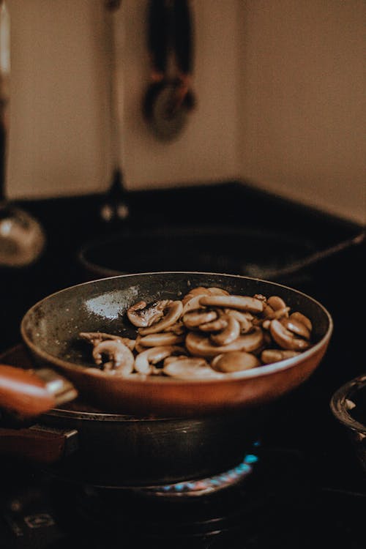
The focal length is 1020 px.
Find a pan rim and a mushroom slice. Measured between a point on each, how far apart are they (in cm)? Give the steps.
Pan rim: pixel (173, 381), depth ≈ 66.5 cm
Mushroom slice: pixel (214, 350), depth ≈ 72.4 cm
Offset across the image ≈ 3.2 cm
Depth offset = 72.4 - 66.5 = 5.9 cm
Distance = sqrt(offset across the image^2 + depth offset^2) = sqrt(3.2^2 + 5.9^2) = 6.7 cm
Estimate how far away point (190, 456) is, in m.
0.812
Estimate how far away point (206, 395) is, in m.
0.671
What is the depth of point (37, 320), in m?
0.774
